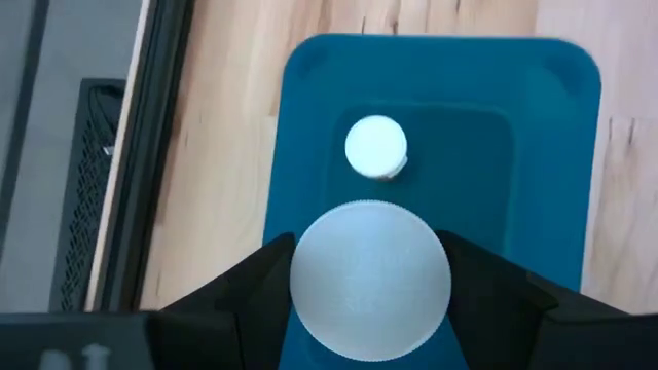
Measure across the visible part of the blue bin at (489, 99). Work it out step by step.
Actual size ≈ 13.1 cm
Opposite edges: (278, 129), (590, 167)
Size in pixels = √((590 - 278)² + (167 - 129)²) = 314 px
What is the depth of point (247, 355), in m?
0.064
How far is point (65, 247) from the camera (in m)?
0.577
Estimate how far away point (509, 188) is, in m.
0.190
